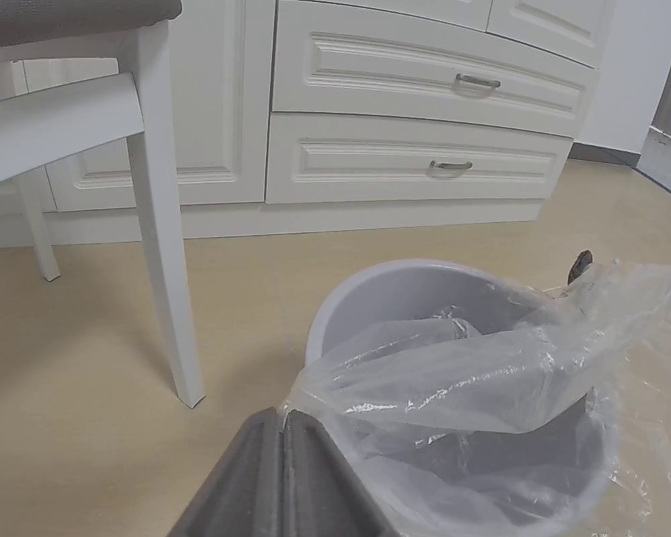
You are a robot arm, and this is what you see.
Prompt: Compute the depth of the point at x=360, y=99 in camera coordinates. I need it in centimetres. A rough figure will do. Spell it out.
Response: fifty-seven centimetres

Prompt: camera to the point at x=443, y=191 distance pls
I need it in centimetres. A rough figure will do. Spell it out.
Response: seventy-eight centimetres

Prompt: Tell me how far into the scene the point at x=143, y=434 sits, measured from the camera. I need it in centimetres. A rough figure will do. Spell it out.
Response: thirty-six centimetres

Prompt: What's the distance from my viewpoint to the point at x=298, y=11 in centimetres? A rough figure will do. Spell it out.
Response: forty-five centimetres

